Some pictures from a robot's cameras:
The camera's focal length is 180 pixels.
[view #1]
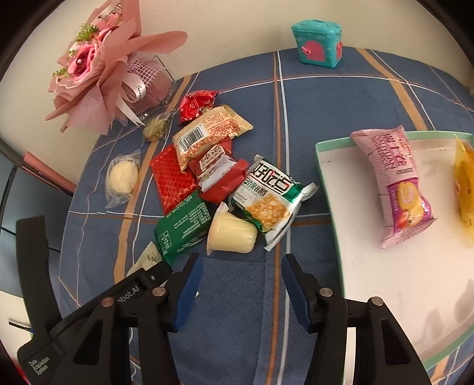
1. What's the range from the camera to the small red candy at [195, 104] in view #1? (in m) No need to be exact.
about 0.23 m
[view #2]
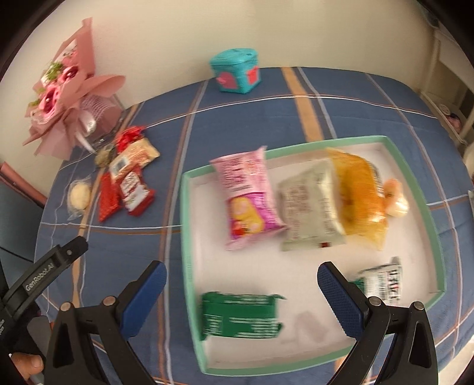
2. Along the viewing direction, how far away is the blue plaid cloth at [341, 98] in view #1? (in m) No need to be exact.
about 0.19 m
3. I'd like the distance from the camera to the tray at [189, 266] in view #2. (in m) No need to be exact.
about 0.18 m
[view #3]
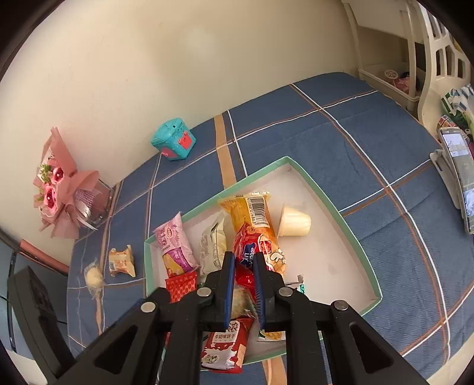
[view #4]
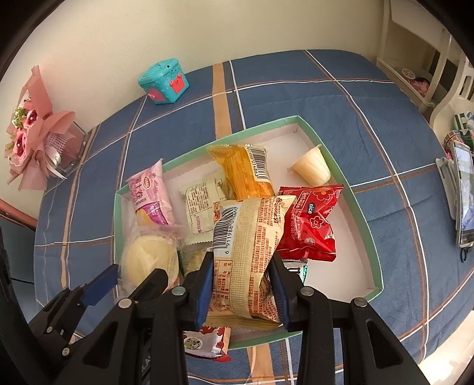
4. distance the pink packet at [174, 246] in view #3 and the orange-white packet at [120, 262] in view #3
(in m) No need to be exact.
about 0.17 m
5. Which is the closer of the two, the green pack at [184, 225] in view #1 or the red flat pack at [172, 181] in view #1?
the green pack
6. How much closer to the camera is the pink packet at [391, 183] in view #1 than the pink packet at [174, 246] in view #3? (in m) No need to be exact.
0.14 m
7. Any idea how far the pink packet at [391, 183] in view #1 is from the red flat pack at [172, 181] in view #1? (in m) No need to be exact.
about 0.23 m
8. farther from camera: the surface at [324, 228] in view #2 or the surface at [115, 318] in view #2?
the surface at [324, 228] in view #2
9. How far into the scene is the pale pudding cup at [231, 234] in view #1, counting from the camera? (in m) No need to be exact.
about 0.15 m
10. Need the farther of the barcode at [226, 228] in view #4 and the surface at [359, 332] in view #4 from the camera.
the barcode at [226, 228] in view #4
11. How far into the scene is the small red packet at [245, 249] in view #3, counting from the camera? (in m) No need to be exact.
about 0.13 m
